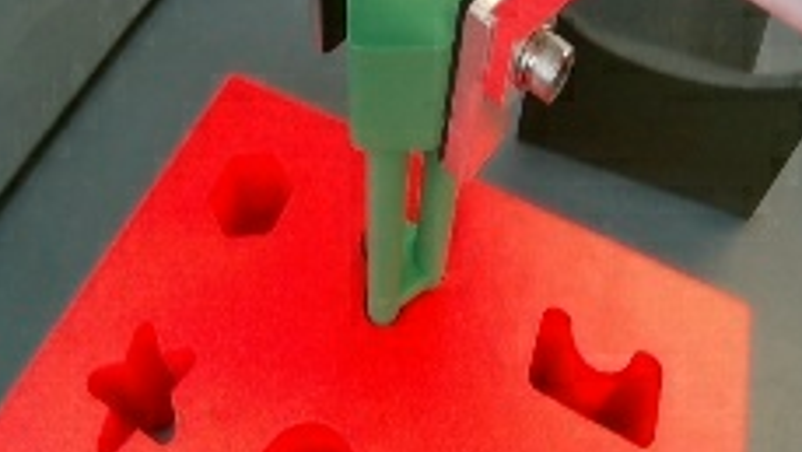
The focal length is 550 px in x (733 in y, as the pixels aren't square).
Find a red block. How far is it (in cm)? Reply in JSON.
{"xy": [551, 439], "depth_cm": 17.5}
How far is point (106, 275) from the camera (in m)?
0.209
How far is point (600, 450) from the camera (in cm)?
17.2
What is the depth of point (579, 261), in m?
0.205
